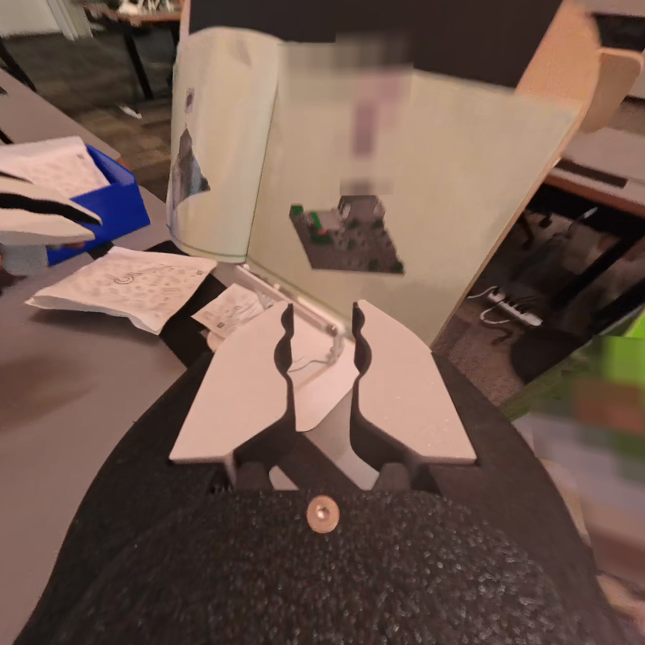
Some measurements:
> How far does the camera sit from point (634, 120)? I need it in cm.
It's about 344.4 centimetres away.
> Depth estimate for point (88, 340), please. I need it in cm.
That's 42.0 centimetres.
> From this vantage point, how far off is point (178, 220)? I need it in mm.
269 millimetres or so.
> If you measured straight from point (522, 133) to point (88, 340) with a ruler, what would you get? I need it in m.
About 0.555 metres, straight-line.
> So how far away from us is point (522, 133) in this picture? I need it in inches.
It's roughly 5.8 inches from the lens.
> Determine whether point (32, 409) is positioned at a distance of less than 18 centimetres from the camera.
no
